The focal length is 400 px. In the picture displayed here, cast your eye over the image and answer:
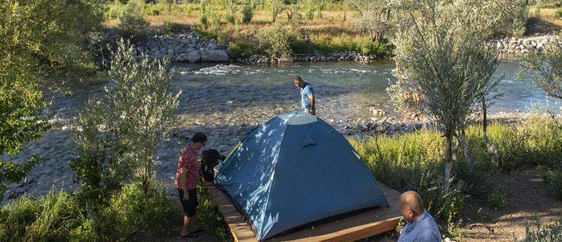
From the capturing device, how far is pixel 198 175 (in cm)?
795

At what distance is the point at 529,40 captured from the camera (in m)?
38.4

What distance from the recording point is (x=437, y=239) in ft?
14.1

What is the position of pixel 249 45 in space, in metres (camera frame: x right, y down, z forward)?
(-2.58, -6.28, 33.41)

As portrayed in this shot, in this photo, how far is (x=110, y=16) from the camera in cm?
3800

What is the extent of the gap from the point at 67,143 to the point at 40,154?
3.64 feet

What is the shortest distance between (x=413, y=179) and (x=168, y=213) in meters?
4.82

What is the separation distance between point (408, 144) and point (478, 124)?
4.40 m

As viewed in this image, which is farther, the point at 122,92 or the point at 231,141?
the point at 231,141

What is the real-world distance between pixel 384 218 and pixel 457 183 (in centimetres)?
194

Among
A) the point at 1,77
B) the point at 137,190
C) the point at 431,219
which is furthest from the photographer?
the point at 137,190

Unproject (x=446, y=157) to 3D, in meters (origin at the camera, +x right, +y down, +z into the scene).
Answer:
(3.16, 0.70, 7.67)

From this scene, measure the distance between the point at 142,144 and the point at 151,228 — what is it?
59.4 inches

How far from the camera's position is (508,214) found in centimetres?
767

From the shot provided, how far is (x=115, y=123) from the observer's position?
7.29 m

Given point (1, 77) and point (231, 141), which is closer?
point (1, 77)

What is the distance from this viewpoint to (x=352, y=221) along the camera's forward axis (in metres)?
6.92

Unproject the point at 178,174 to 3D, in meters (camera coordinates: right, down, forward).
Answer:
(-1.77, 0.93, 6.98)

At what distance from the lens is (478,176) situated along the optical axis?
8.33 metres

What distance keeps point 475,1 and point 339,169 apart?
458cm

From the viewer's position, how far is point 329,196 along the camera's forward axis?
696 cm

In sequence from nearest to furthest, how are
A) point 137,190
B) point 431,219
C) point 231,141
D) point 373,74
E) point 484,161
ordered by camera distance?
point 431,219 < point 137,190 < point 484,161 < point 231,141 < point 373,74

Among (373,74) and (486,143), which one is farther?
(373,74)
